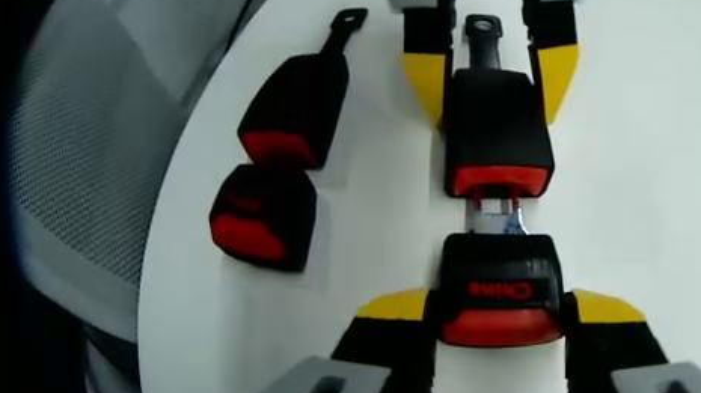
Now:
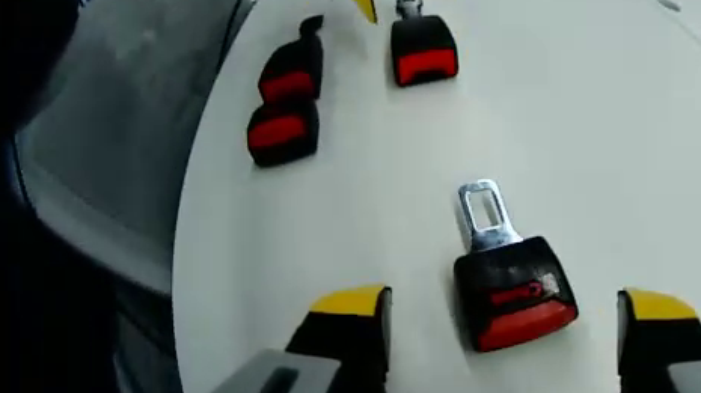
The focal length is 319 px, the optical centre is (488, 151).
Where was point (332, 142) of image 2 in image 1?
[328, 259]
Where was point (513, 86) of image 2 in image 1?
[607, 229]
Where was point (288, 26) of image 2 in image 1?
[320, 15]
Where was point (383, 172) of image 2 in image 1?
hidden
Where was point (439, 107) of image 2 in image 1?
hidden
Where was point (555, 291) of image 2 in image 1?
moved
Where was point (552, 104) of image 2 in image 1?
[649, 271]
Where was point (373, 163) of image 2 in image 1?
hidden
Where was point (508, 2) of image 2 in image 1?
[620, 59]
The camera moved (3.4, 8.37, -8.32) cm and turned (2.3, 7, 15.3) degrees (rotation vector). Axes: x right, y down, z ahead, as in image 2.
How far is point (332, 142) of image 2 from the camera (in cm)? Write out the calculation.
In image 1: (328, 259)
Lens distortion: too large to triangulate
Depth ≈ 20.3 cm
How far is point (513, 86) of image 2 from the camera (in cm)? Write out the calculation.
In image 1: (607, 229)
Lens distortion: too large to triangulate
Depth ≈ 24.7 cm
